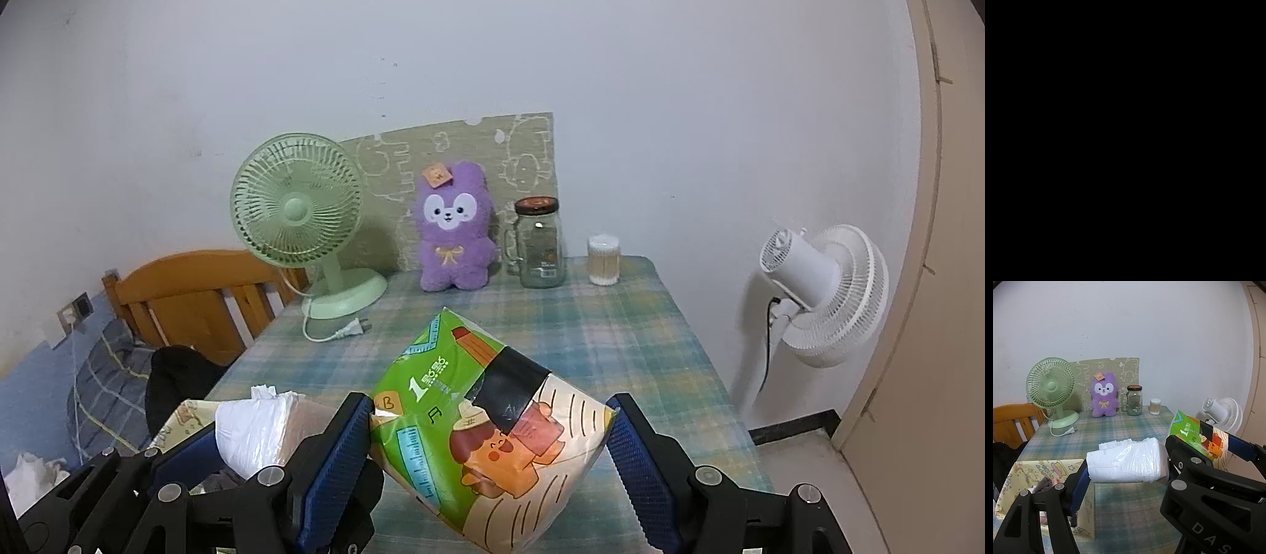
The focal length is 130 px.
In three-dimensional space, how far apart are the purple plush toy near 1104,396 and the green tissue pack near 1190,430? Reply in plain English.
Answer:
~52.1 centimetres
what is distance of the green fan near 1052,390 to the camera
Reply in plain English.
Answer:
The green fan near 1052,390 sits about 43.1 centimetres away.
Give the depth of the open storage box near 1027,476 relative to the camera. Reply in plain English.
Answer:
Somewhere near 22.9 centimetres.
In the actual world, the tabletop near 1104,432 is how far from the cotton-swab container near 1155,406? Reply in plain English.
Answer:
Estimated: 28.5 centimetres.
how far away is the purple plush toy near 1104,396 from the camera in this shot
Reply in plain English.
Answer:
That's 59.7 centimetres.
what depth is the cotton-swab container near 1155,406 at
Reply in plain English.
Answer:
Looks like 63.6 centimetres.
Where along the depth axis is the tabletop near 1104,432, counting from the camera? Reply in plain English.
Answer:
I'd estimate 51.0 centimetres.
